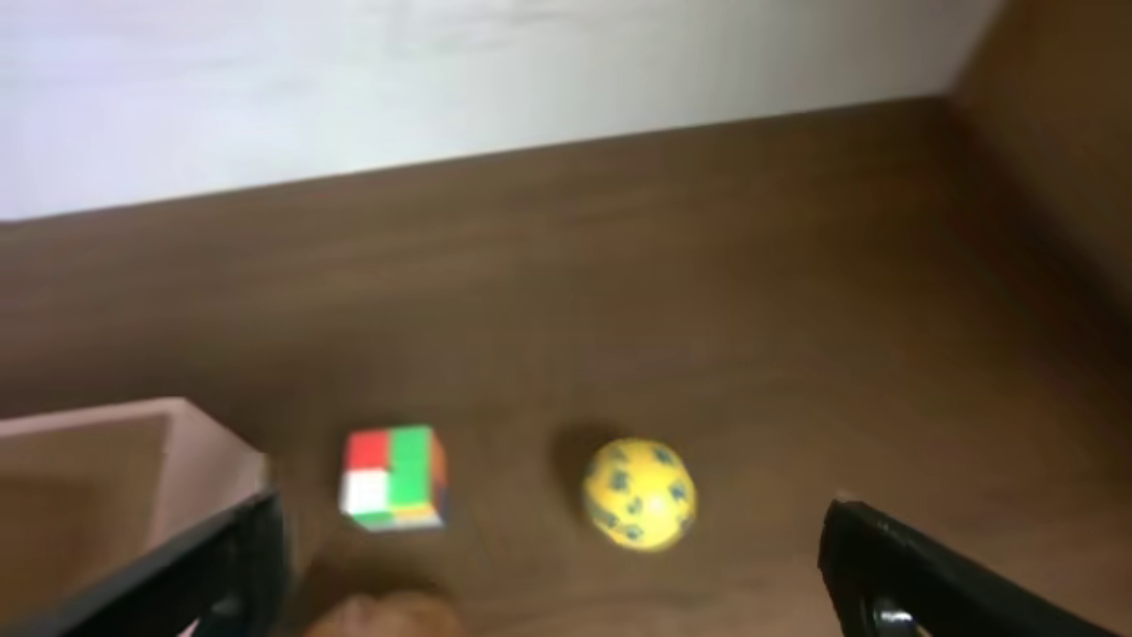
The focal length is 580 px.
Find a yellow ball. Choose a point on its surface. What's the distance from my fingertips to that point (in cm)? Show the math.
Where the fingertips would meet: pixel (559, 527), depth: about 9.5 cm
Yellow ball: pixel (639, 489), depth: about 32.6 cm
Ahead = object depth - fingertip depth = 32.6 - 9.5 = 23.1 cm
Right of the fingertips: about 4.5 cm
Down from the fingertips: about 6.3 cm
Total distance = sqrt(ahead^2 + right^2 + down^2) = sqrt(23.1^2 + 4.5^2 + 6.3^2) = 24.4 cm
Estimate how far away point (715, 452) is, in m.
0.404
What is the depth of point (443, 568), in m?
0.362
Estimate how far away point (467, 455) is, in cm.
40.1
